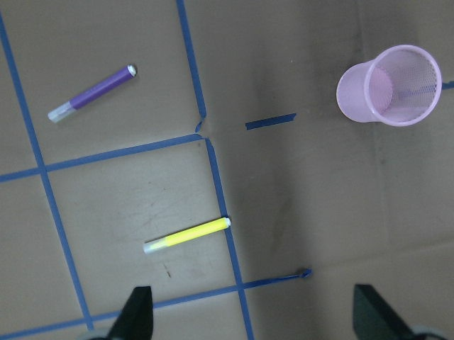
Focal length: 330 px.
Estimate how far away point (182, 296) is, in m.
0.494
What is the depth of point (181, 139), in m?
0.460
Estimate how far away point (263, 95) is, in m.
0.456
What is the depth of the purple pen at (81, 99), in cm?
45.7
